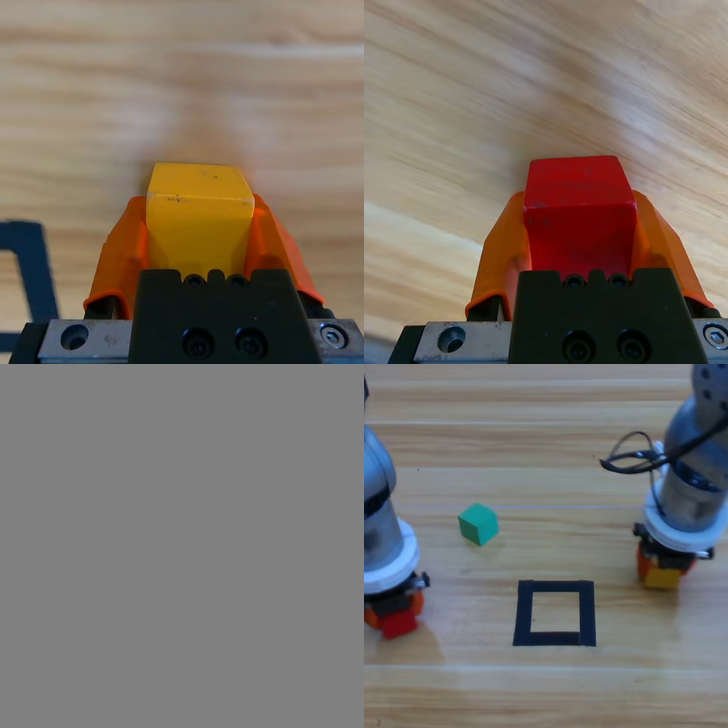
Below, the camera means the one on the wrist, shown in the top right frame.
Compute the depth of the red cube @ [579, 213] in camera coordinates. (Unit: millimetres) 107 mm
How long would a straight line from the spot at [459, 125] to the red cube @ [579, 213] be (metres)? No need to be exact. 0.07 m
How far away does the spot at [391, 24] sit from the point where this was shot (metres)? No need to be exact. 0.12 m
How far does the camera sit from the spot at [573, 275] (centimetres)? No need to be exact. 8 cm
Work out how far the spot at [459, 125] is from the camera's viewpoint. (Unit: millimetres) 140 mm
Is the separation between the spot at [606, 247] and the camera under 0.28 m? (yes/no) Yes
